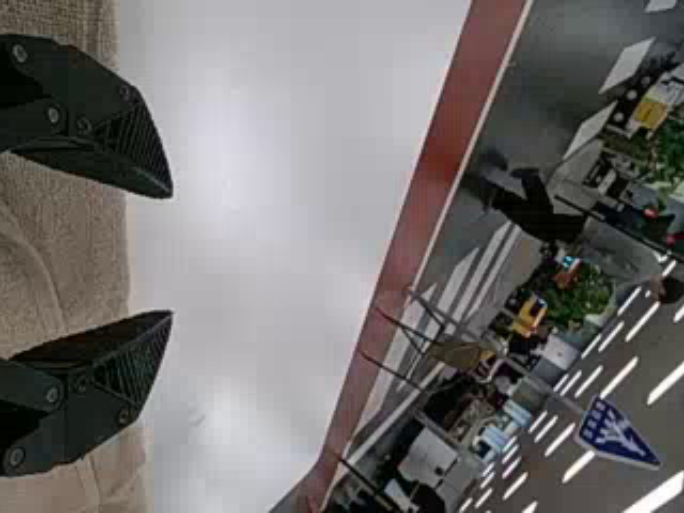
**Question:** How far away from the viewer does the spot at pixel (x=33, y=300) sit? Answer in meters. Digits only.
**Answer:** 0.230

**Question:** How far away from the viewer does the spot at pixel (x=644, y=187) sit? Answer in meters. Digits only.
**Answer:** 8.207

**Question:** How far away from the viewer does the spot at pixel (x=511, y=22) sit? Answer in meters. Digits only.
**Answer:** 2.593

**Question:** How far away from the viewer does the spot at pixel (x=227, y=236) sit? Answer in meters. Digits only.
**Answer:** 0.339

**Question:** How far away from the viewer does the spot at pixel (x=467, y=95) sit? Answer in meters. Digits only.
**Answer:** 2.640

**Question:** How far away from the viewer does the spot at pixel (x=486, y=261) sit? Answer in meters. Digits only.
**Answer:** 5.883

